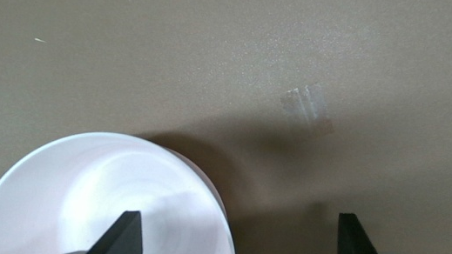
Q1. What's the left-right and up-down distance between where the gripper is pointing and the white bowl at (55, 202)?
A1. 10.2 cm to the left and 0.1 cm up to line up with the white bowl.

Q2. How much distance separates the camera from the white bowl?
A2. Its depth is about 18.1 cm.

